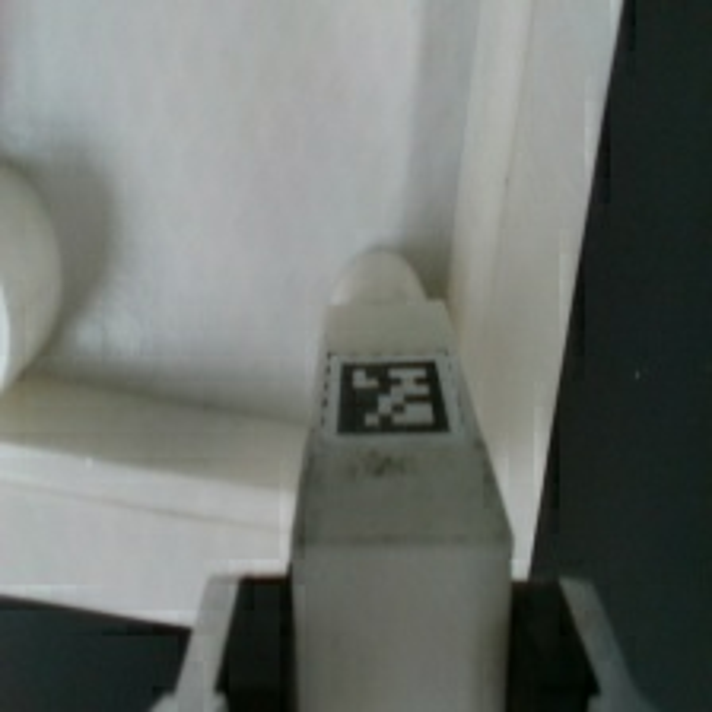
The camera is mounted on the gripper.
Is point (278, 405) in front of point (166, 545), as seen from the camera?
no
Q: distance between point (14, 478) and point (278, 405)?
~7.3 centimeters
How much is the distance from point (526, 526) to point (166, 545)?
~10.1 centimeters
